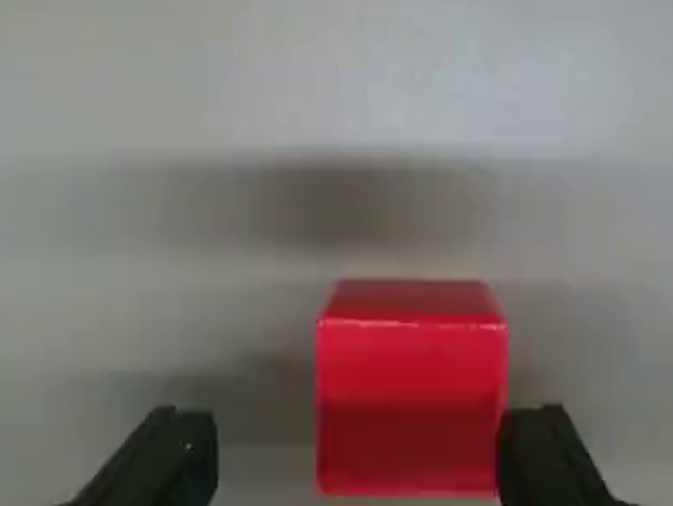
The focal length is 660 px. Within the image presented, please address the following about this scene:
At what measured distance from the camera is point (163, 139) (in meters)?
0.215

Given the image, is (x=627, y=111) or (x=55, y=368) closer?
(x=627, y=111)

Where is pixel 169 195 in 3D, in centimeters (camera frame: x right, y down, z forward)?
(-5.3, -1.9, 21.8)

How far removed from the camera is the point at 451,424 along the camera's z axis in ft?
0.559

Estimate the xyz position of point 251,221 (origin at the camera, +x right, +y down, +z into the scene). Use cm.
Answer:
(-2.7, -1.0, 21.6)

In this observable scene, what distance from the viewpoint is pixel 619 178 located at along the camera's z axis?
0.203 meters

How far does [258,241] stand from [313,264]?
1.9 centimetres

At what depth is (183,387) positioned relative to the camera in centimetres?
22.7

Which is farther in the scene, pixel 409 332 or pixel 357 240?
pixel 357 240

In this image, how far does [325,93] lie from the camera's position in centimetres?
20.8

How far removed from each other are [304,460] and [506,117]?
0.131 m

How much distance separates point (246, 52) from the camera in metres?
0.208

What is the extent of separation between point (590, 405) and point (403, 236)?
0.084 m

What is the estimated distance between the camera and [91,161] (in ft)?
0.716

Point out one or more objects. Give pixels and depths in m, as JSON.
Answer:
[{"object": "red block", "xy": [412, 387], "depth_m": 0.170}]

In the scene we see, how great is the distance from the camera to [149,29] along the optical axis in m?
0.210

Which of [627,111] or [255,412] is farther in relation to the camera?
[255,412]

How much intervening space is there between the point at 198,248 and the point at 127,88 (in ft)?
0.183
